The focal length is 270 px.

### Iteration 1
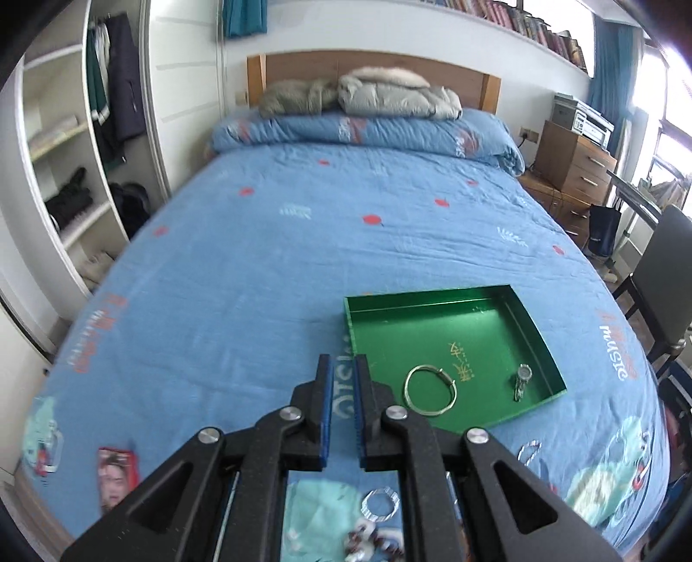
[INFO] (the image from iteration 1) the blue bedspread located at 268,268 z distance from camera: 18 inches

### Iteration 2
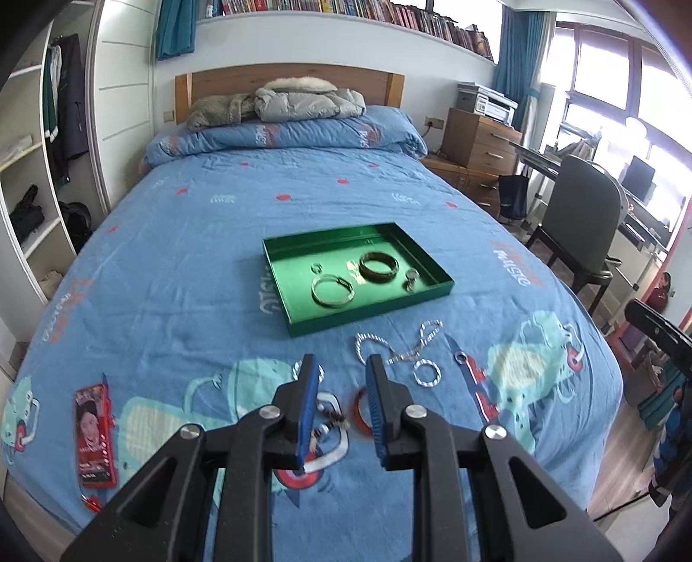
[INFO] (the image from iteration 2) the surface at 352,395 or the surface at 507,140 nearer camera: The surface at 352,395
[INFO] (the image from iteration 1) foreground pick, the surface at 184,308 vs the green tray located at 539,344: The green tray located at 539,344
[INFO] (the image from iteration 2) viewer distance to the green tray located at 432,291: 17 inches
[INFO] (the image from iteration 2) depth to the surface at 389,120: 51 inches
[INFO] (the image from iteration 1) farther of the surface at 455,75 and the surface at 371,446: The surface at 455,75
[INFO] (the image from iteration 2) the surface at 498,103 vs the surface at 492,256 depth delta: 30 inches
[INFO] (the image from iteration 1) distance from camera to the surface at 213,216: 24 inches
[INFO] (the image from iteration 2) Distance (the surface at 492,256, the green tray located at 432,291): 12 inches
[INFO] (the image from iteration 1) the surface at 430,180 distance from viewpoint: 32 inches
